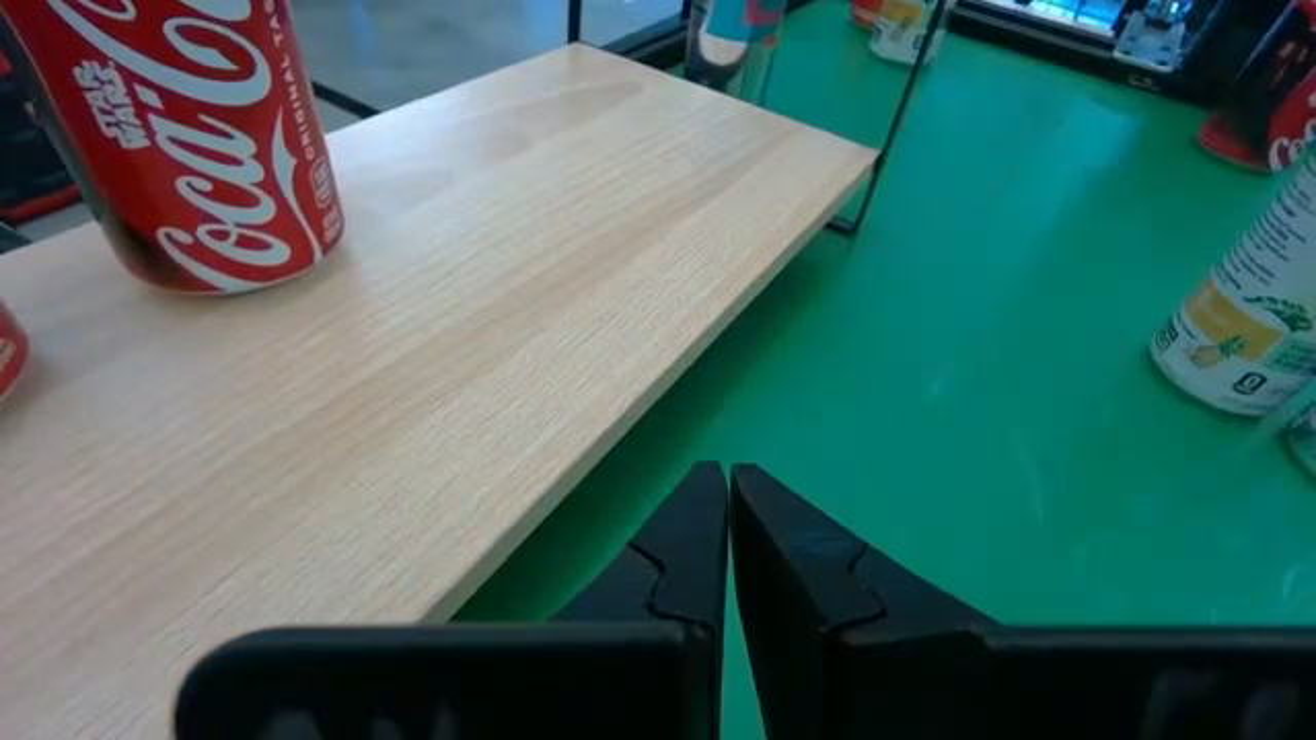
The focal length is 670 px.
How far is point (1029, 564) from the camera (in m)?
0.233
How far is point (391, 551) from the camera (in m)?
0.153
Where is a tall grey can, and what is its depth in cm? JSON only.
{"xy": [743, 40], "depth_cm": 38.2}
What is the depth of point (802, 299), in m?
0.330
